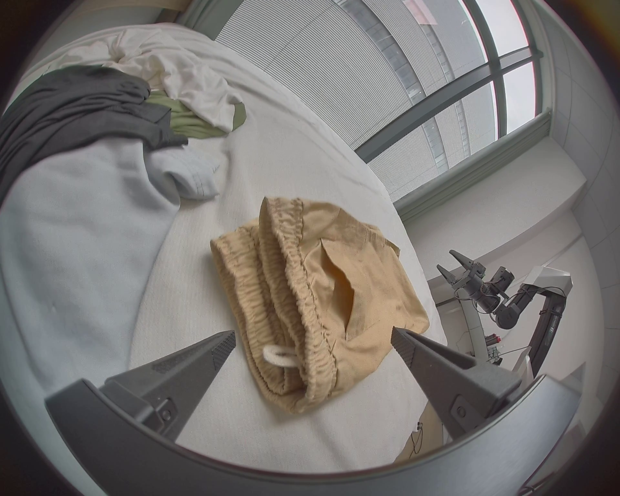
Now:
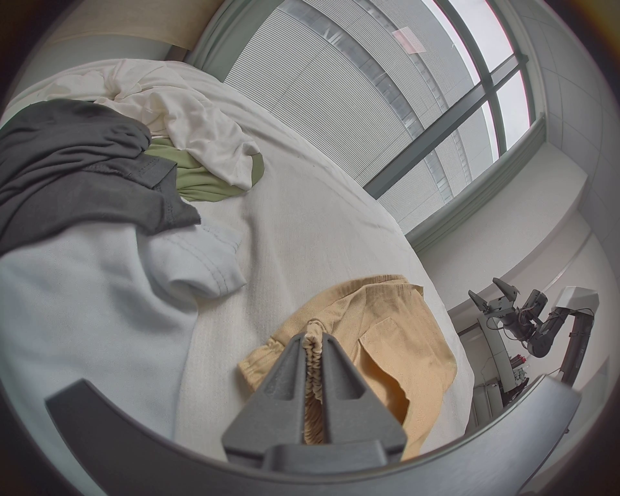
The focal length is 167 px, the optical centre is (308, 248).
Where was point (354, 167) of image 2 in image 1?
[349, 130]
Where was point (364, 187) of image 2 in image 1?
[356, 149]
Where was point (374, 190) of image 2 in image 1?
[366, 152]
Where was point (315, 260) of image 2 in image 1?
[284, 191]
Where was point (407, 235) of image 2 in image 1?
[395, 202]
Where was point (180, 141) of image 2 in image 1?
[173, 92]
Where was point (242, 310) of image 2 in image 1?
[214, 212]
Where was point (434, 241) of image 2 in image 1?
[423, 211]
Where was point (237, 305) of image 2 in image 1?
[210, 209]
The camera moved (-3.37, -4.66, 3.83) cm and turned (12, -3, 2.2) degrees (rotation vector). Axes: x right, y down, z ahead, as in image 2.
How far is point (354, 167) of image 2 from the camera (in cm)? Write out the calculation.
Match in image 1: (349, 130)
Lens distortion: too large to triangulate
Depth by eye: about 121.9 cm
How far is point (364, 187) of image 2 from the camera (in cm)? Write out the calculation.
Match in image 1: (356, 149)
Lens distortion: too large to triangulate
Depth by eye: about 137.5 cm
